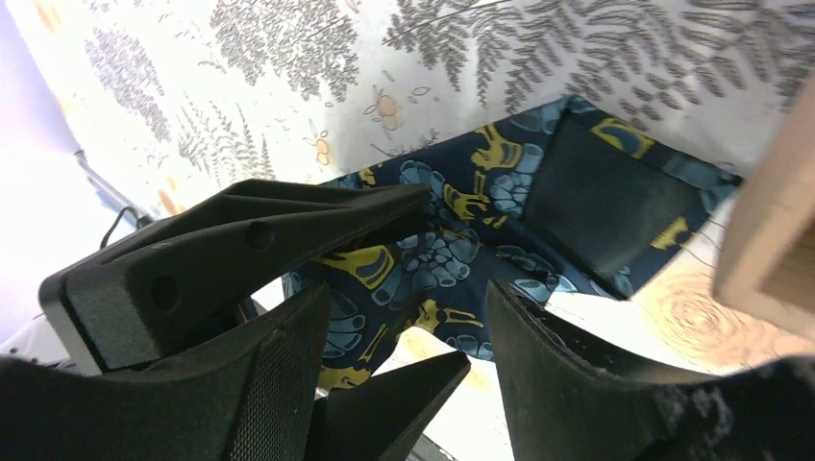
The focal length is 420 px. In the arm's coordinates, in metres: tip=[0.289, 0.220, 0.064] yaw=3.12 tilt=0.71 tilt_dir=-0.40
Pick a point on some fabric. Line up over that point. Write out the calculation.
Fabric: at (408, 282)
Where the gripper would land: (483, 222)
Gap right in the image ~ -0.017 m
Gap up in the image ~ -0.022 m
Image right, in the arm's axes = (cos(yaw), sin(yaw)) = (cos(3.12), sin(3.12)) = (-1.000, 0.022)
Image up, in the arm's axes = (-sin(yaw), cos(yaw)) = (-0.022, -1.000)
Move = gap right * image right + gap up * image up = -0.017 * (-1.000, 0.022) + (-0.022) * (-0.022, -1.000) = (0.017, 0.022) m
New position = tip + move = (0.289, 0.220) + (0.017, 0.022) = (0.306, 0.242) m
Length of the move = sqrt(0.017**2 + 0.022**2) = 0.028 m
Lined up before moving (within 0.02 m)? 0.028 >= 0.02, so no
